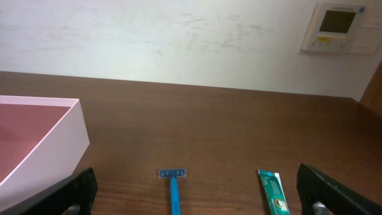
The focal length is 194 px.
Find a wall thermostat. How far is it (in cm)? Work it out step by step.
Position in the image: (337, 27)
Edges: (308, 26), (359, 30)
Size in the image = √((359 - 308)² + (30 - 26)²) = 51 px
Actual size ≈ 14.4 cm
Depth = focal length · actual size / size in the image = 194 · 14.4 / 51 = 54.8 cm
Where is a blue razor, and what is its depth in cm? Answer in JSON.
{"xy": [173, 188], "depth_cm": 26.9}
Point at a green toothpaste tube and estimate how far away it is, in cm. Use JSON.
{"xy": [273, 191], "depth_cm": 27.8}
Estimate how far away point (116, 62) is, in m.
0.600
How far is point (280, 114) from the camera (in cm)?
51.1
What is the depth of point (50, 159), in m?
0.237
